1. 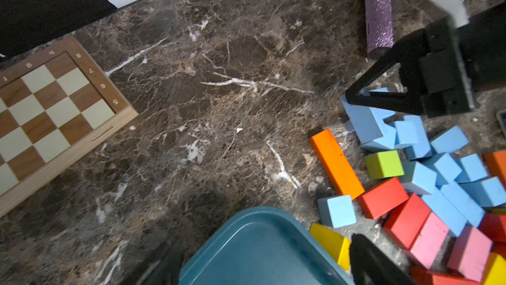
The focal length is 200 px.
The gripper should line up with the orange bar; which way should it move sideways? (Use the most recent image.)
right
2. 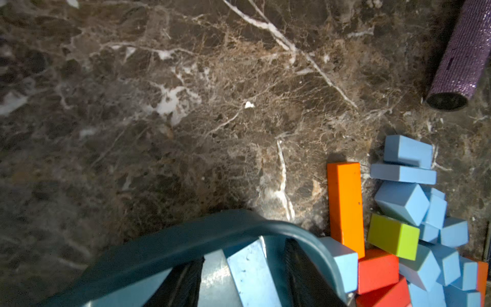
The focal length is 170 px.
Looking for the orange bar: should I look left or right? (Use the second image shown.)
right
